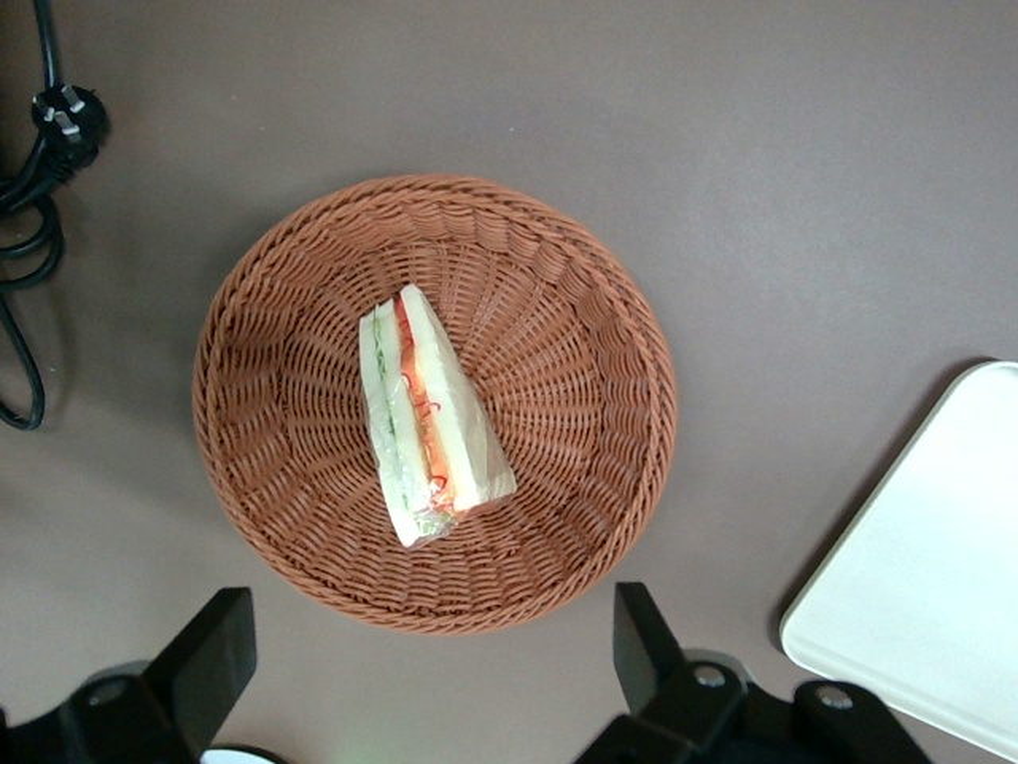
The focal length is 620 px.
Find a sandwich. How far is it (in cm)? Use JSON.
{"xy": [423, 424], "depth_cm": 32.9}
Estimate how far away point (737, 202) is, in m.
0.385
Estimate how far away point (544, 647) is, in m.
0.479
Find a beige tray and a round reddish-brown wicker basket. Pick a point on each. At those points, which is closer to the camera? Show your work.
Beige tray: pixel (923, 591), depth ~ 45.9 cm
Round reddish-brown wicker basket: pixel (637, 400), depth ~ 37.6 cm
Depths: 37.6 < 45.9
Closer to the camera: round reddish-brown wicker basket
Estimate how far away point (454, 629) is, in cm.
40.9
